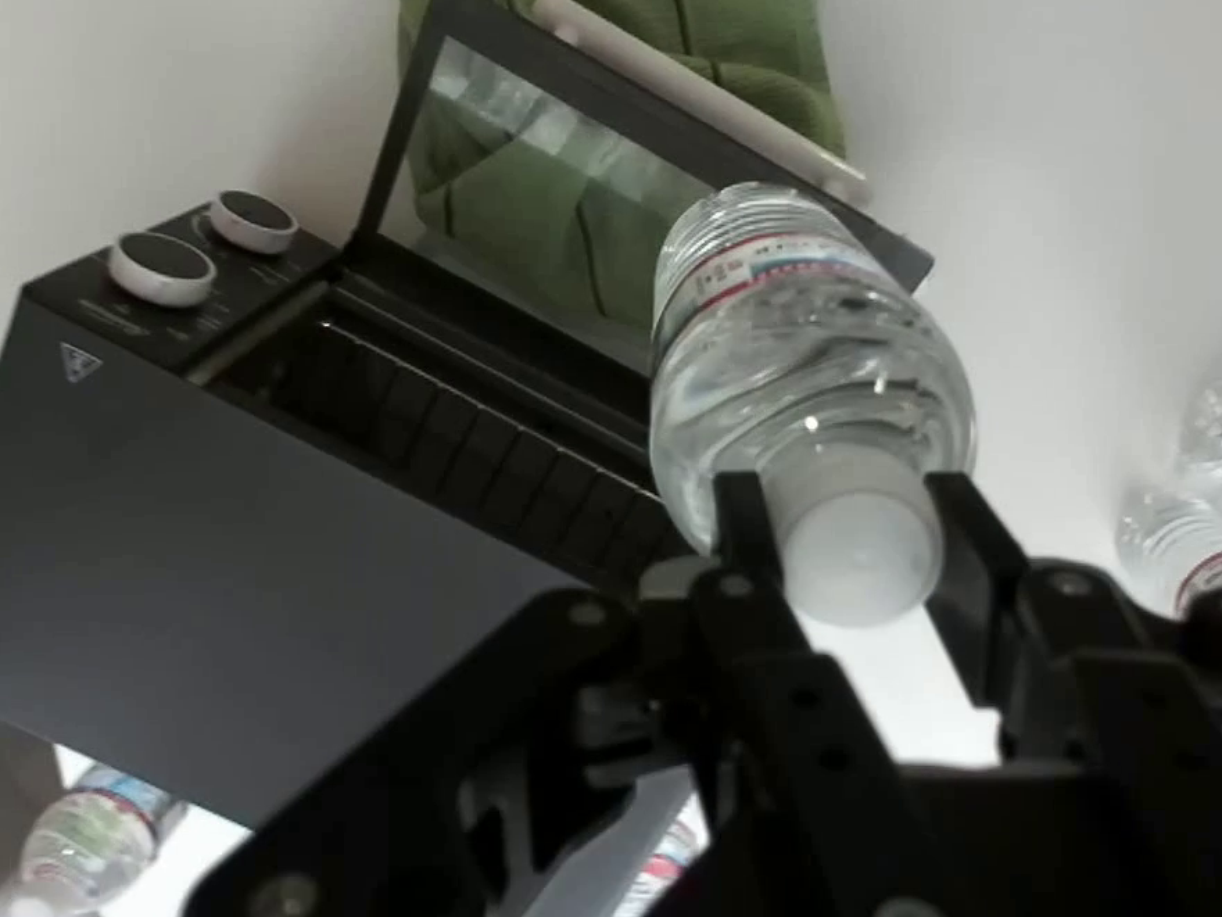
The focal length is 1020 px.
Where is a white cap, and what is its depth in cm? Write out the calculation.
Pixel: (855, 516)
Edge pixels: (838, 444), (876, 624)
Size in pixels = sqrt((876 - 838)^2 + (624 - 444)^2) = 184 px
Real size: about 2.9 cm
Depth = focal length * real size / size in pixels = 1020 * 2.9 / 184 = 16.1 cm
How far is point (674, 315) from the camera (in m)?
0.218
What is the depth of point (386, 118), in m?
0.582
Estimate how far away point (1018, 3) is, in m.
0.556
